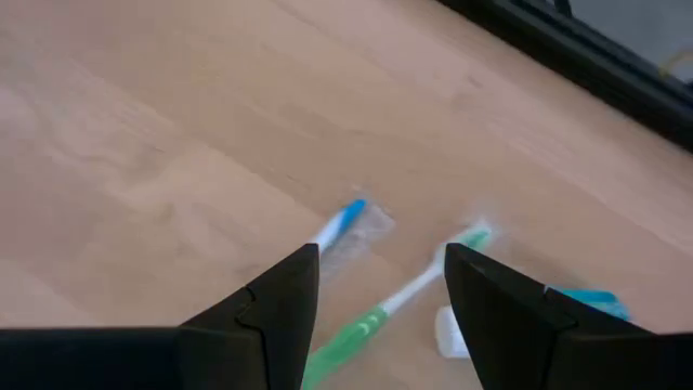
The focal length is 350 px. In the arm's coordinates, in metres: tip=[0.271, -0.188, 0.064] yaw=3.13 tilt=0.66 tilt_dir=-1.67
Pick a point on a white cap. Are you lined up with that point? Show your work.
White cap: at (453, 350)
Spot straight below the gripper: (359, 273)
Offset right in the picture ≈ 0.046 m
Offset up in the picture ≈ -0.036 m
Picture right, in the arm's axes = (cos(yaw), sin(yaw)) = (cos(3.13), sin(3.13)) = (-1.000, 0.012)
Picture up, in the arm's axes = (-sin(yaw), cos(yaw)) = (-0.012, -1.000)
Move = offset right × picture right + offset up × picture up = 0.046 × (-1.000, 0.012) + (-0.036) × (-0.012, -1.000) = (-0.046, 0.037) m
Goal = tip + move = (0.271, -0.188) + (-0.046, 0.037) = (0.225, -0.151) m
Distance to move = √((-0.046)² + 0.037²) = 0.059 m
Lined up (within 0.02 m)? 0.059 ≥ 0.02, so no
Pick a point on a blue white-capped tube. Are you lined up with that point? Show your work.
Blue white-capped tube: at (344, 218)
Spot straight below the gripper: (359, 273)
Offset right in the picture ≈ -0.007 m
Offset up in the picture ≈ 0.026 m
Picture right, in the arm's axes = (cos(yaw), sin(yaw)) = (cos(3.13), sin(3.13)) = (-1.000, 0.012)
Picture up, in the arm's axes = (-sin(yaw), cos(yaw)) = (-0.012, -1.000)
Move = offset right × picture right + offset up × picture up = -0.007 × (-1.000, 0.012) + 0.026 × (-0.012, -1.000) = (0.007, -0.026) m
Goal = tip + move = (0.271, -0.188) + (0.007, -0.026) = (0.278, -0.214) m
Distance to move = √(0.007² + (-0.026)²) = 0.027 m
Lined up (within 0.02 m)? 0.027 ≥ 0.02, so no
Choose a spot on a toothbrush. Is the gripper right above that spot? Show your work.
Toothbrush: at (340, 350)
Spot straight below the gripper: (359, 273)
Offset right in the picture ≈ -0.009 m
Offset up in the picture ≈ -0.036 m
Picture right, in the arm's axes = (cos(yaw), sin(yaw)) = (cos(3.13), sin(3.13)) = (-1.000, 0.012)
Picture up, in the arm's axes = (-sin(yaw), cos(yaw)) = (-0.012, -1.000)
Move = offset right × picture right + offset up × picture up = -0.009 × (-1.000, 0.012) + (-0.036) × (-0.012, -1.000) = (0.009, 0.036) m
Goal = tip + move = (0.271, -0.188) + (0.009, 0.036) = (0.280, -0.152) m
Distance to move = √(0.009² + 0.036²) = 0.037 m
Lined up (within 0.02 m)? 0.037 ≥ 0.02, so no
